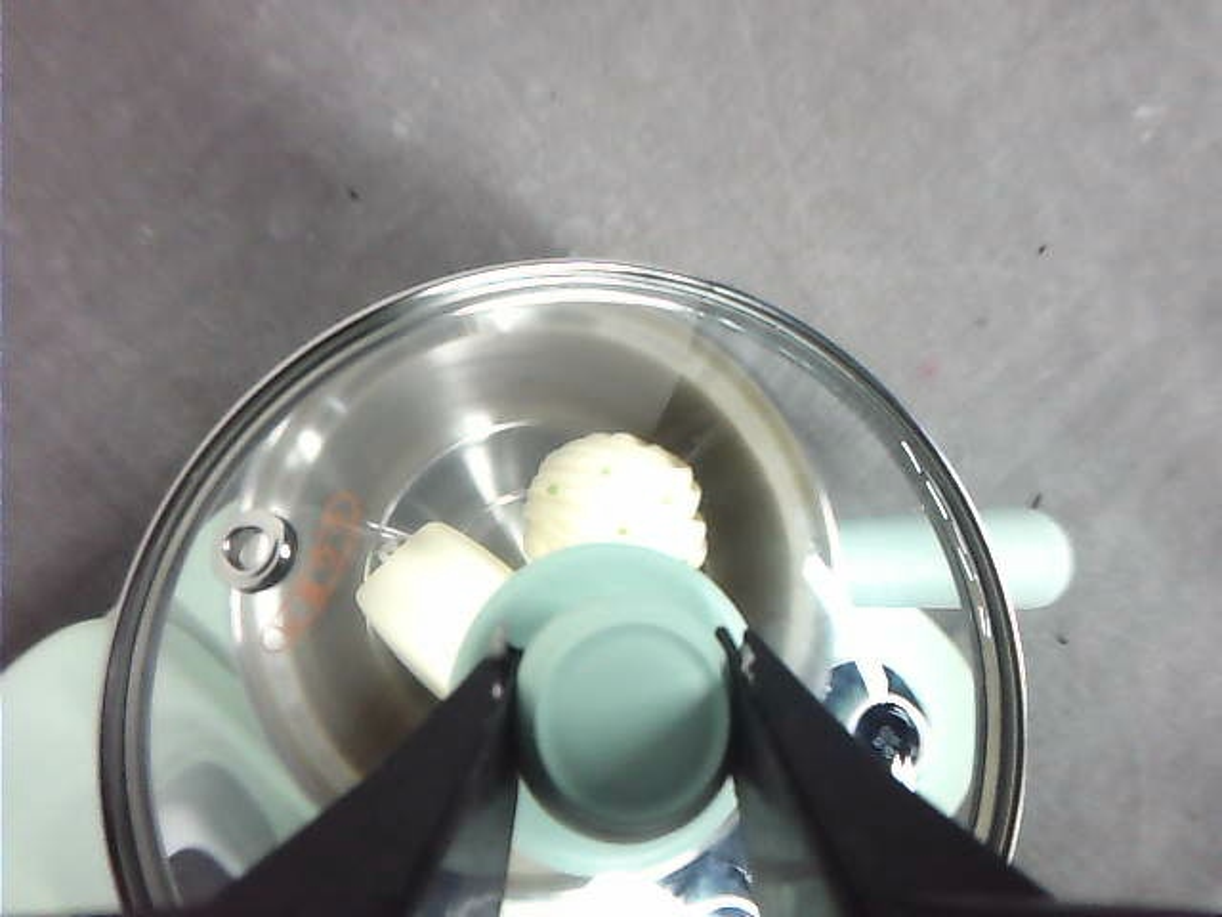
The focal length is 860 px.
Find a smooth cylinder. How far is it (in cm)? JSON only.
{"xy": [430, 595], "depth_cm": 23.8}
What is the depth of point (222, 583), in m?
0.17
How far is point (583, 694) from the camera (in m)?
0.11
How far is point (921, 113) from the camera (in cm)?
43.0
